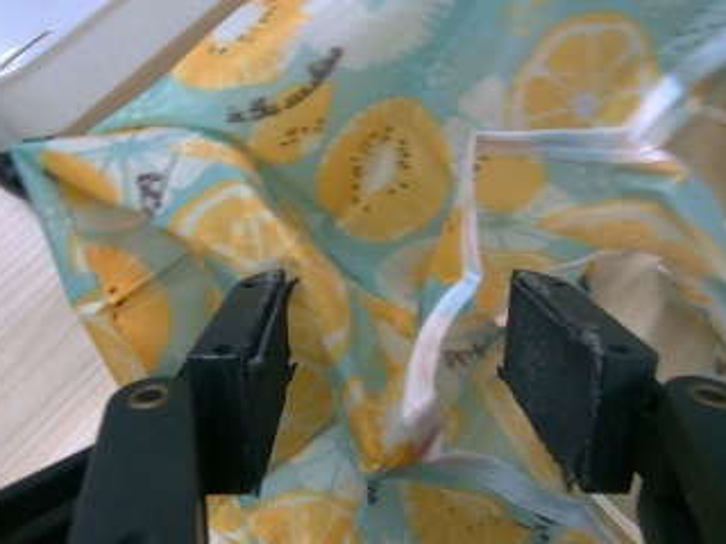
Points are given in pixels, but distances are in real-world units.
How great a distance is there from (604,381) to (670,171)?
0.094 meters

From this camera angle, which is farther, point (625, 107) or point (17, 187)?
point (17, 187)

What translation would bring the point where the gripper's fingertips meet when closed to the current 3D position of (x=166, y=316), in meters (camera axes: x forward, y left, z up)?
(0.007, 0.057, -0.003)

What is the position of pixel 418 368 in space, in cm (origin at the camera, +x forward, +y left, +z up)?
(11.6, -1.3, -2.3)

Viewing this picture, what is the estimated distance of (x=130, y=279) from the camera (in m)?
0.130

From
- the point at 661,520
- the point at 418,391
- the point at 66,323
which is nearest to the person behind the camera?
the point at 661,520

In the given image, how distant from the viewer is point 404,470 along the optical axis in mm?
126

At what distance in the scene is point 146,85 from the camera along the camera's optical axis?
0.249 m

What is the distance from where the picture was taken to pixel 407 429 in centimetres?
11.0

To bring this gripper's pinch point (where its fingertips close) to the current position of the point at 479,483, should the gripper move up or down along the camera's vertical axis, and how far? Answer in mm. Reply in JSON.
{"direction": "down", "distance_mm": 55}

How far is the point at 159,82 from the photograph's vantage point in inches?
5.48

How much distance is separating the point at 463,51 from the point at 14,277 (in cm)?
23.0

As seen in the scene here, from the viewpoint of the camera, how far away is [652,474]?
7.1 cm

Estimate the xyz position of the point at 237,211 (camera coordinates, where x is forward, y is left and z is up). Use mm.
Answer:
(118, 30, 14)

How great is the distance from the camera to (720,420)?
0.062m

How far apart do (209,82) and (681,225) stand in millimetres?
140

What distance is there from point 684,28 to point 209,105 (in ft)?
0.460

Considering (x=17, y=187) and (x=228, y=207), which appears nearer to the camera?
(x=228, y=207)

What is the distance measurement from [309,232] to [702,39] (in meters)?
0.130

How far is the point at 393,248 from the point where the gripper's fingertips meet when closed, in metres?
0.053

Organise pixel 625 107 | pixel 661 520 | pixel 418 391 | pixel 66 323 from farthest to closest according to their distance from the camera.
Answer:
pixel 66 323
pixel 625 107
pixel 418 391
pixel 661 520

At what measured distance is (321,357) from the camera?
123 millimetres

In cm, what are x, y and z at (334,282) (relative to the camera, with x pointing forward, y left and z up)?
(11.5, 0.7, -0.2)

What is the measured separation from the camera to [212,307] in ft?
0.417

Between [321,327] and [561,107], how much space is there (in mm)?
104

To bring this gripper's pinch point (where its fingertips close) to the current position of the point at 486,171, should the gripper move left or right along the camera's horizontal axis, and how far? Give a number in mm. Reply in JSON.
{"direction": "right", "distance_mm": 31}
